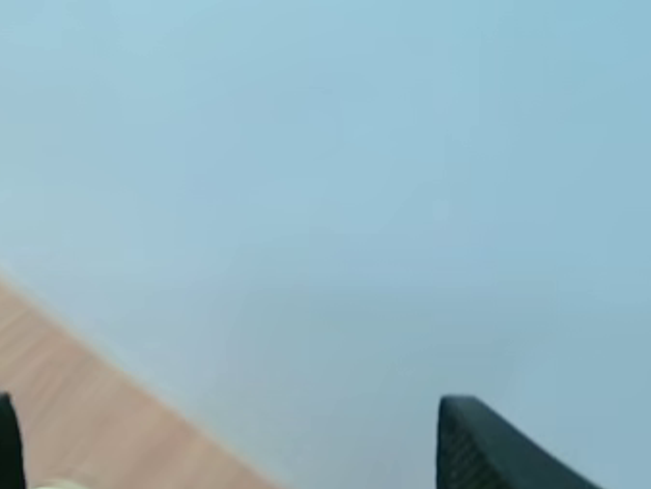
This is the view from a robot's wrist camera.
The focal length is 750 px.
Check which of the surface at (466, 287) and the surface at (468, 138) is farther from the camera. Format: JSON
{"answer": "surface at (466, 287)"}

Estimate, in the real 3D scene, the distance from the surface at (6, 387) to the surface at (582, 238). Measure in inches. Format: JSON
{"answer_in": 12.9}

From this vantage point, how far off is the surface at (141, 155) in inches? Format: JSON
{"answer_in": 12.6}

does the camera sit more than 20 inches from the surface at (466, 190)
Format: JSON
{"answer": false}

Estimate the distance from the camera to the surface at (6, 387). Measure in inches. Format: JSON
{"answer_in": 16.4}

